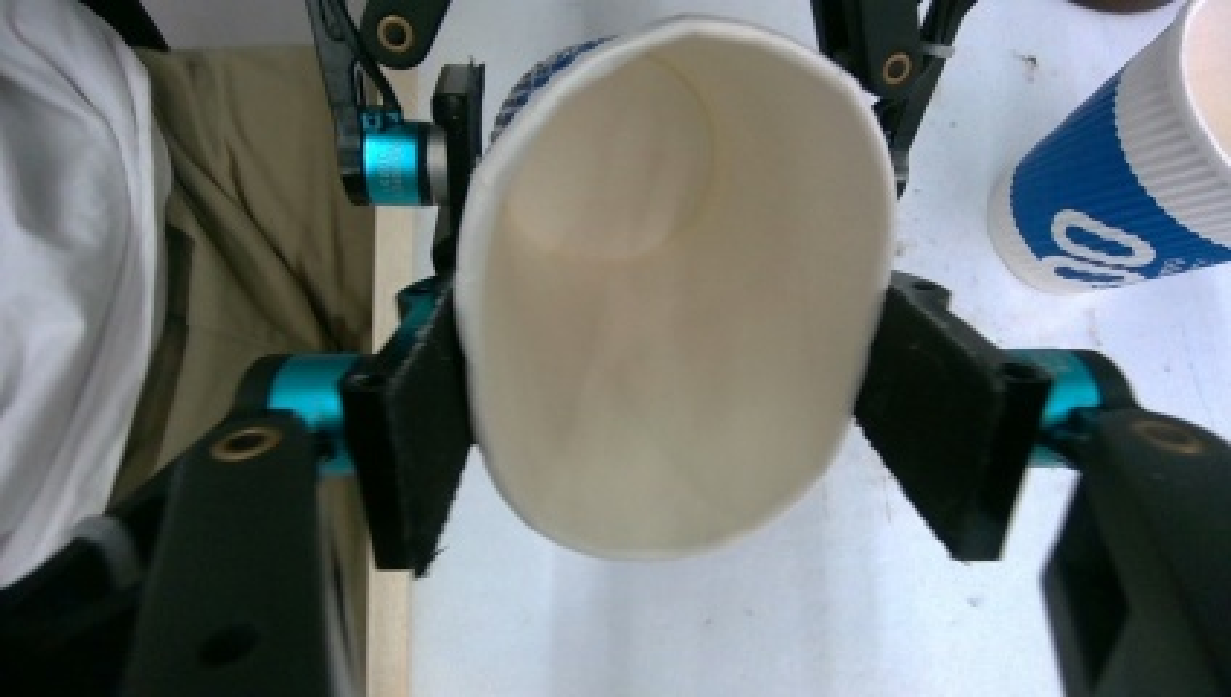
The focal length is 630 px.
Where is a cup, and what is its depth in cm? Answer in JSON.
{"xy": [672, 248], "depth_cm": 15.7}
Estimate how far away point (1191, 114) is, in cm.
16.4
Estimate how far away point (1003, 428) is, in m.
0.074
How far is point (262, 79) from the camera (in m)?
0.338
